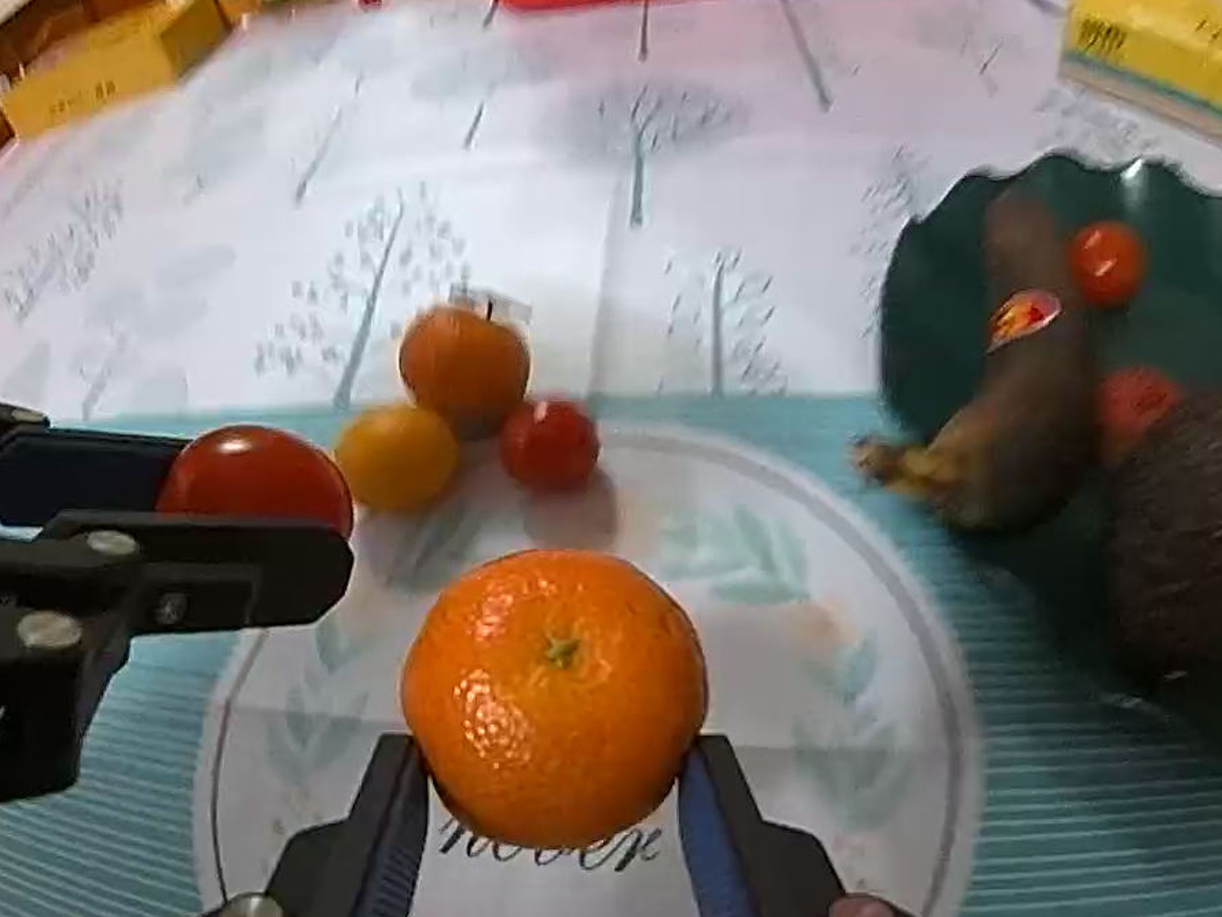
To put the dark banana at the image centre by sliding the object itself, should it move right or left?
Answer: left
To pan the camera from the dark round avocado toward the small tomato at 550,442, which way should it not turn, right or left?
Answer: right
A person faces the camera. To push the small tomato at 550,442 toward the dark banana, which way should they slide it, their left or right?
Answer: left
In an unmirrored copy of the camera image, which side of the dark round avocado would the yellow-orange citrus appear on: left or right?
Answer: left
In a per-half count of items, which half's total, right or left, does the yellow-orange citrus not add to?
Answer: right
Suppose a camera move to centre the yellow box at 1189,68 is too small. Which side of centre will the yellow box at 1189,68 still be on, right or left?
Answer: right
